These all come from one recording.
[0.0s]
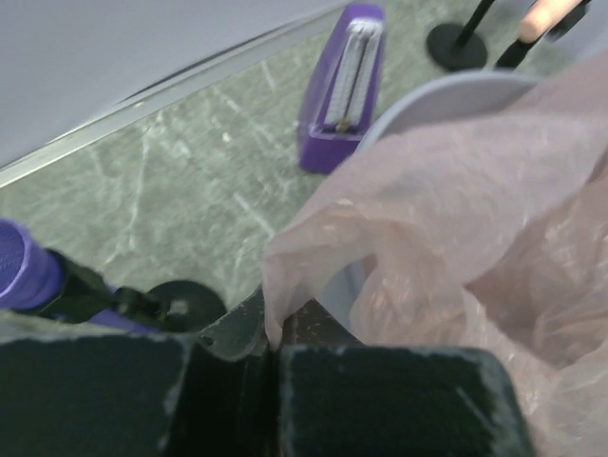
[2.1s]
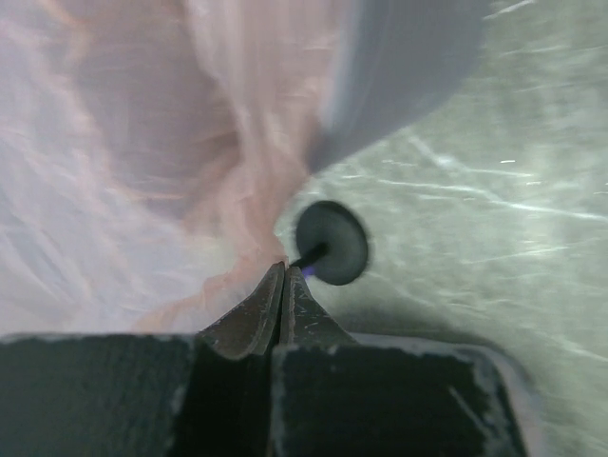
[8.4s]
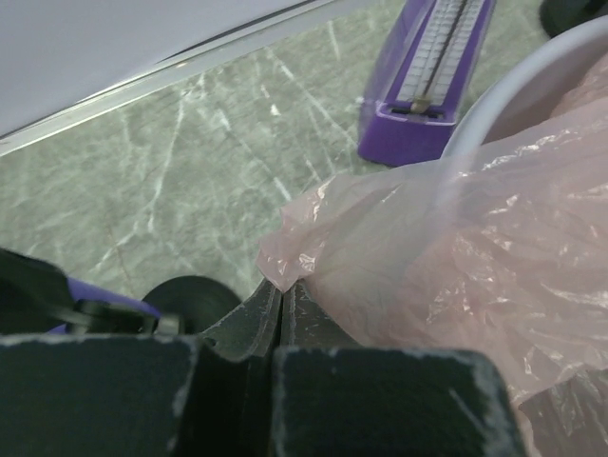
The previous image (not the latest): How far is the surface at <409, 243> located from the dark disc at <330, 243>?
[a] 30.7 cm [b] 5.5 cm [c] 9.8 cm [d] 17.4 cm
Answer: c
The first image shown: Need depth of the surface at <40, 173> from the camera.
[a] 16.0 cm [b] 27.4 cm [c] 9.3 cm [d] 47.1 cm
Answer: d
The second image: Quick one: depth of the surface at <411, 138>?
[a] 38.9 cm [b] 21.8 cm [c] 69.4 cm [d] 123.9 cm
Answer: a
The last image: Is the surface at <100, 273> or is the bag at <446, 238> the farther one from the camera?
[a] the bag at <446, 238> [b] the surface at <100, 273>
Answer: b
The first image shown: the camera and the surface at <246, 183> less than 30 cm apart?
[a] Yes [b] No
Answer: b
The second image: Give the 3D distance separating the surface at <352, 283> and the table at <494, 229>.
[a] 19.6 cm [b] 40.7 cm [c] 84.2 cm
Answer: a
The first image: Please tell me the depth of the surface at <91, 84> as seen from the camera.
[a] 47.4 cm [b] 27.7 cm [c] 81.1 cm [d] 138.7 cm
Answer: a
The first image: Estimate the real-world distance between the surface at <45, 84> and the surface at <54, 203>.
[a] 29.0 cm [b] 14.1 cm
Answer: b
